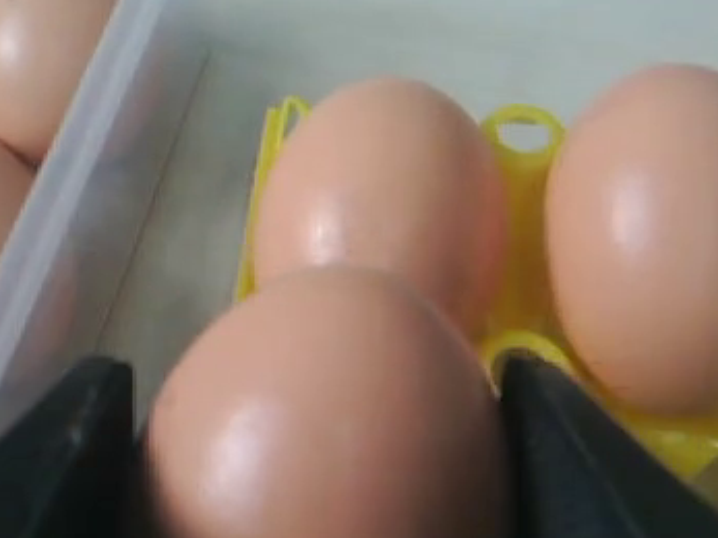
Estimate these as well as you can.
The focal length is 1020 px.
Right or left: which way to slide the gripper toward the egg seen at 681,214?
Right!
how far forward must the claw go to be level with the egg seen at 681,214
Around 3.2 centimetres to go.
